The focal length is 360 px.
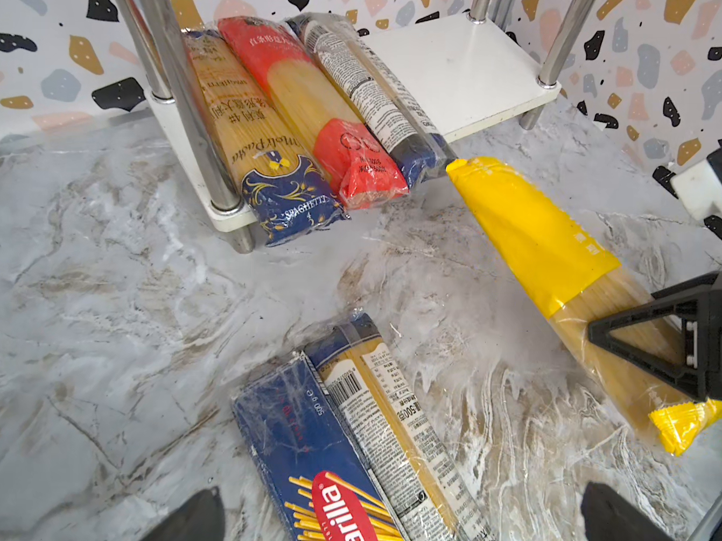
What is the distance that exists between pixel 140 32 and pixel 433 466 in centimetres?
44.7

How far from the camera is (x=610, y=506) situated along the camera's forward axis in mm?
71

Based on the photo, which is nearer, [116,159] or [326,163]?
[326,163]

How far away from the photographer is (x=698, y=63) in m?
0.497

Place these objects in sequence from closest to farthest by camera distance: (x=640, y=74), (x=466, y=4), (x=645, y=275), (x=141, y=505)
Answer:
1. (x=141, y=505)
2. (x=645, y=275)
3. (x=640, y=74)
4. (x=466, y=4)

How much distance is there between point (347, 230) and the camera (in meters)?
0.442

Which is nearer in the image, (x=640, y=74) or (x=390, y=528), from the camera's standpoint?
(x=390, y=528)

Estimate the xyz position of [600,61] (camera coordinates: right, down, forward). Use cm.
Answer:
(41.4, -33.4, 61.0)

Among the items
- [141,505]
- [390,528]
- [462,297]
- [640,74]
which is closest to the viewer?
[390,528]

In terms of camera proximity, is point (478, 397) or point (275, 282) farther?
point (275, 282)

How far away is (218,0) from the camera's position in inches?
20.28

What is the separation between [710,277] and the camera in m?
0.226

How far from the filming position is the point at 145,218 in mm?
436

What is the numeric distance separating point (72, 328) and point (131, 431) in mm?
114

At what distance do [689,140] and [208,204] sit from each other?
2.267ft

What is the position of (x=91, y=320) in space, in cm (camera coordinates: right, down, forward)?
(-24.9, 4.6, 37.2)

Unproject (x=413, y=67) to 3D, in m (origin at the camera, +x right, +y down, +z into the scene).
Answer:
(0.074, -0.250, 0.504)

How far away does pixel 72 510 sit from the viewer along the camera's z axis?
0.292m

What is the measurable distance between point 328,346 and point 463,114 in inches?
12.72

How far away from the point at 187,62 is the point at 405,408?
286mm

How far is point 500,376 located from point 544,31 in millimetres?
643

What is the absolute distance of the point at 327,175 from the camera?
0.370m

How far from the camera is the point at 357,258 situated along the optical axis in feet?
1.384
